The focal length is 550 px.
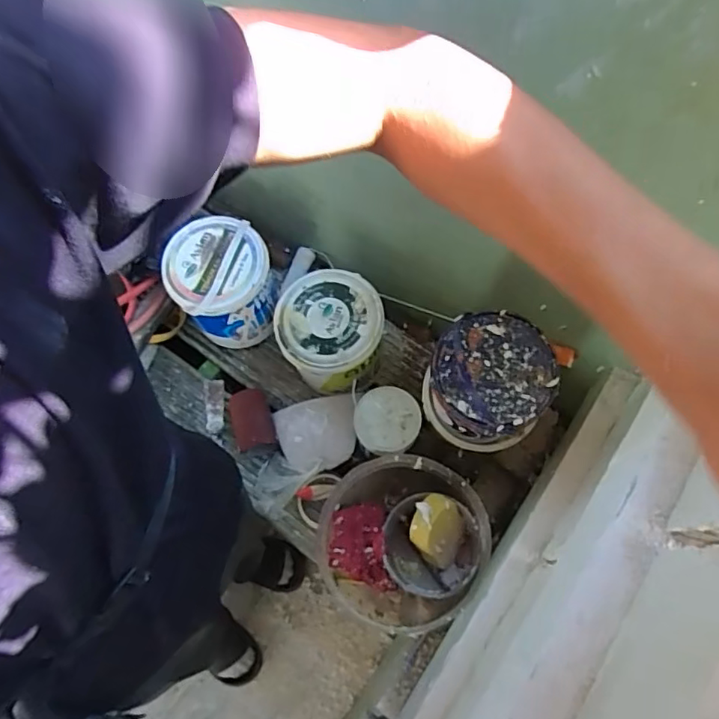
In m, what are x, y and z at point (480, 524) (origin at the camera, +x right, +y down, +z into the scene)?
(0.168, 0.229, 0.766)

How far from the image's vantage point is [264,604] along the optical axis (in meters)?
1.362

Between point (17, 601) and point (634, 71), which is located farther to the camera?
point (634, 71)

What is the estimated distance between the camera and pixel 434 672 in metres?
0.669

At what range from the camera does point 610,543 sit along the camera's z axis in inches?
17.85

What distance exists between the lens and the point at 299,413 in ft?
3.061

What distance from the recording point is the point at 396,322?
105.0 centimetres

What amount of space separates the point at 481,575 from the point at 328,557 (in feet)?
0.753

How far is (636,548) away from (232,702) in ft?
3.892

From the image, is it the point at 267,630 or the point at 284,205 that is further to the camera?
the point at 267,630

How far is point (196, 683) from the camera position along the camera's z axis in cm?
128.5

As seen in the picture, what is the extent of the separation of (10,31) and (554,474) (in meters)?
0.717

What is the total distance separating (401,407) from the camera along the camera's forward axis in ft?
2.846

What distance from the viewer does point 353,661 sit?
1.313 m

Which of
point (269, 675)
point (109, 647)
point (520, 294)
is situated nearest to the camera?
point (109, 647)

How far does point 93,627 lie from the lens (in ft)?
1.451

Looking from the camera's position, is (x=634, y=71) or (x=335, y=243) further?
(x=335, y=243)

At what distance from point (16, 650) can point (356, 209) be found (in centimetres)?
69.8

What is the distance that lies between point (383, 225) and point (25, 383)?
2.252ft

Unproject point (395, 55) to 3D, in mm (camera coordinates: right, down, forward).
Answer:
(19, -164, 298)

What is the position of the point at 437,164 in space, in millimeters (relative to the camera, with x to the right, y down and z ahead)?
(41, -103, 293)

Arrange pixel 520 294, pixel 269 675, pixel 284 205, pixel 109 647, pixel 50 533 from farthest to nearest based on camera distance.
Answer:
pixel 269 675 → pixel 284 205 → pixel 520 294 → pixel 109 647 → pixel 50 533

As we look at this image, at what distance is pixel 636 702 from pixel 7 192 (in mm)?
467
